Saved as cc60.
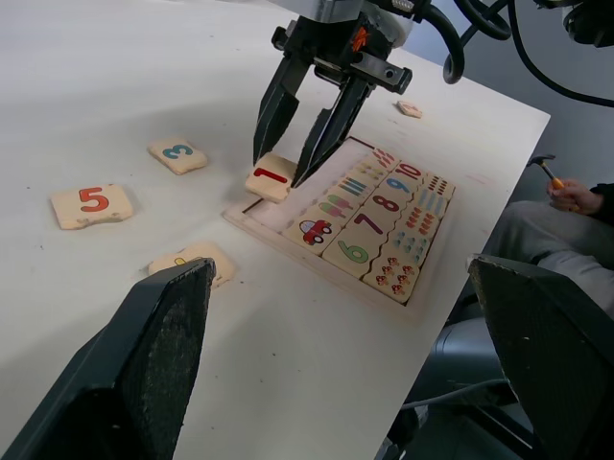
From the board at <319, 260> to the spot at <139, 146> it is fifteen centimetres.
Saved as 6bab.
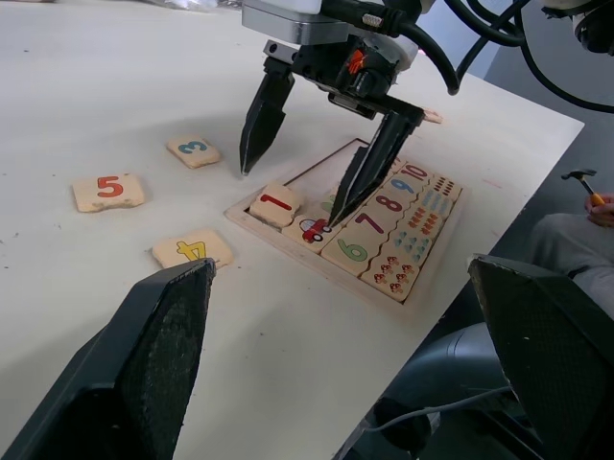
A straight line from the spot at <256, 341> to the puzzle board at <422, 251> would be fourteen centimetres long.
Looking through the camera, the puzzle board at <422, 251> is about twenty-six centimetres away.
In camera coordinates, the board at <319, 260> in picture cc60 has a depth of twenty-two centimetres.
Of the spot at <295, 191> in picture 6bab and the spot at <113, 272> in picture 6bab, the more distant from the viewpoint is the spot at <295, 191> in picture 6bab.
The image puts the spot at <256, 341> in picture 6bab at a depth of eighteen centimetres.
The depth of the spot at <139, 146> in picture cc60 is twenty-seven centimetres.
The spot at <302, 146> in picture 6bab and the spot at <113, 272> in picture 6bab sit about twenty-one centimetres from each other.
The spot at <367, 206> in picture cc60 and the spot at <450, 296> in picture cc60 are nine centimetres apart.
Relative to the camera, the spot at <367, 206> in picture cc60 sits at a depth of twenty-eight centimetres.
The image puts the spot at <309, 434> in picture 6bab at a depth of fifteen centimetres.
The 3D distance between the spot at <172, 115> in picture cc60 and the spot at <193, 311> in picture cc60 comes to twenty-seven centimetres.
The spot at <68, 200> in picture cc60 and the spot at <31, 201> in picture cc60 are two centimetres apart.
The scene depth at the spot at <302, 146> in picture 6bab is thirty-five centimetres.
